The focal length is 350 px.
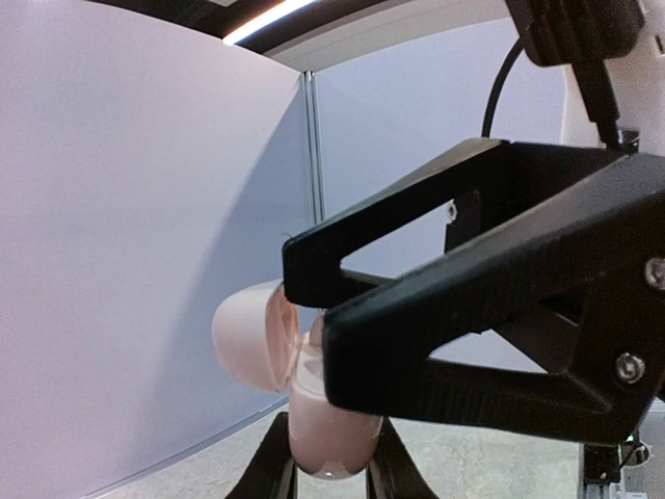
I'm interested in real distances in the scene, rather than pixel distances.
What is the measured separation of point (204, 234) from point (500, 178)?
2.340 ft

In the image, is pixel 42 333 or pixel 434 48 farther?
pixel 434 48

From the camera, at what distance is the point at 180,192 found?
0.684 meters

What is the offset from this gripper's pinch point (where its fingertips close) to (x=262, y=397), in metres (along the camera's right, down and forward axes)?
(-0.173, 0.342, 0.752)

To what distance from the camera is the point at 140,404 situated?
0.578 meters

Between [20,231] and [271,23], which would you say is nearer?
[20,231]

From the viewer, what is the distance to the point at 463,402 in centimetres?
5.4

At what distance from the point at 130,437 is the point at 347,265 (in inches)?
28.29

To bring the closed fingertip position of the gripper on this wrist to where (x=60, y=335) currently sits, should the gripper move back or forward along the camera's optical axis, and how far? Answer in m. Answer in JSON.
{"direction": "forward", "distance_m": 0.376}

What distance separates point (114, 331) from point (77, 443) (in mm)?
232

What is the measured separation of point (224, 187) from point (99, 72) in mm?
382

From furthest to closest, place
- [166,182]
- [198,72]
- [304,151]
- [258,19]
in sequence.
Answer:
[258,19]
[304,151]
[198,72]
[166,182]

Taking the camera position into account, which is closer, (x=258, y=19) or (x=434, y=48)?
(x=434, y=48)

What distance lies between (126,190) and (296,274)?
0.631 meters

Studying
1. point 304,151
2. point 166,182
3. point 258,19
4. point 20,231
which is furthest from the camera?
point 258,19

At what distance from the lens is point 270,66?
0.899m

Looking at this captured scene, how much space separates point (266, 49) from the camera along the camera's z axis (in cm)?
295.0

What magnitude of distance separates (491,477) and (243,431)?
1.759 ft

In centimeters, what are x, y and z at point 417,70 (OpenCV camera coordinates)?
(22.9, -45.4, 82.9)

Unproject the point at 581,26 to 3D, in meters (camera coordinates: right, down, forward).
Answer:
(0.069, -0.059, 0.067)

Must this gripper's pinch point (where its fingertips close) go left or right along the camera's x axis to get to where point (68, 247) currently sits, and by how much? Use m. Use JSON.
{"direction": "left", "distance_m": 0.446}

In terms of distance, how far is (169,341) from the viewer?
0.651m

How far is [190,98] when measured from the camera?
0.696 meters

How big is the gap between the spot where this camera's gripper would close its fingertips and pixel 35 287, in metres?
0.593

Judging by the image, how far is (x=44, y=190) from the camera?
1.488 feet

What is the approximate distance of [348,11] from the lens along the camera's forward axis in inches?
96.13

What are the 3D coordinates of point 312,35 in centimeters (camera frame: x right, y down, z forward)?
(-15.1, -182.6, 273.9)
